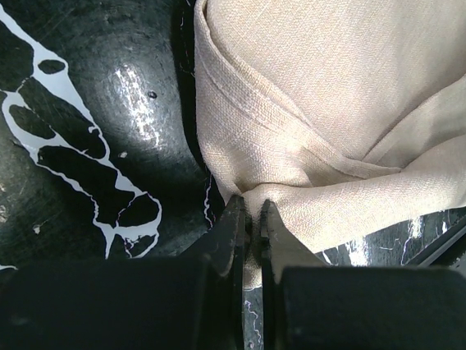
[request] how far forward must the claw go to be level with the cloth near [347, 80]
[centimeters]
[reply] 7.0 cm.
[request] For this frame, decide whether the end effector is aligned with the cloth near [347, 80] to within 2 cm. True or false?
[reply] False.
